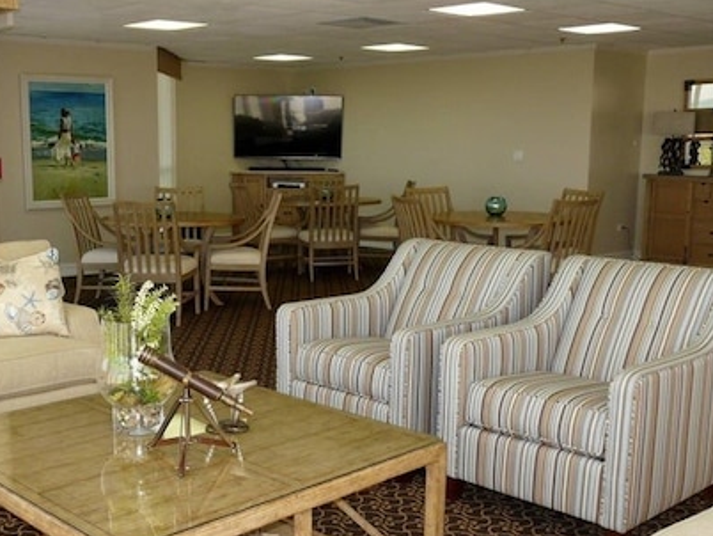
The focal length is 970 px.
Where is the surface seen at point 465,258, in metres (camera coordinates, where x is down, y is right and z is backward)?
(-0.04, 0.49, -4.44)

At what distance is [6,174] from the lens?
29.8 feet

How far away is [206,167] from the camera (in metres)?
11.9

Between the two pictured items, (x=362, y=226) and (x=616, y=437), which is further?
(x=362, y=226)

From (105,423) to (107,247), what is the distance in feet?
17.3

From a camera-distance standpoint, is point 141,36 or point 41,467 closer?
point 41,467

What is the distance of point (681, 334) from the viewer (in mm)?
3703

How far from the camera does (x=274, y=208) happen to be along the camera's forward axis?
807 centimetres

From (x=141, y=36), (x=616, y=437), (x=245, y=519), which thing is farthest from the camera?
(x=141, y=36)

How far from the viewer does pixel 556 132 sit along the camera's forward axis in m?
10.5

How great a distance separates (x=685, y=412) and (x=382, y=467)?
4.23 feet

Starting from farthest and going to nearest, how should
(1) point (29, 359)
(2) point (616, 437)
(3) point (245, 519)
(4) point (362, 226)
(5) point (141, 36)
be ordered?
(4) point (362, 226)
(5) point (141, 36)
(1) point (29, 359)
(2) point (616, 437)
(3) point (245, 519)

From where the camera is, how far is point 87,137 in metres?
9.65

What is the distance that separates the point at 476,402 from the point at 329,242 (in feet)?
19.4

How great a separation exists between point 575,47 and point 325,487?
847 centimetres

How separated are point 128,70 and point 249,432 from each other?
7.67m

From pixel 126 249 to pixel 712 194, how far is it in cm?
600

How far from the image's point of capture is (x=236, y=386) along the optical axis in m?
2.93

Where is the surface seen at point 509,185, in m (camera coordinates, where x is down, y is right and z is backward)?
(-0.91, 1.69, -10.96)

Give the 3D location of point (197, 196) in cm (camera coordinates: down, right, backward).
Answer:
(-78, -171, -1038)

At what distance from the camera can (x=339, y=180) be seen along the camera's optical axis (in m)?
10.9

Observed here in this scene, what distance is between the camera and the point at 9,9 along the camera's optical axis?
18.1 feet

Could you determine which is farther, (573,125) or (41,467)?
(573,125)
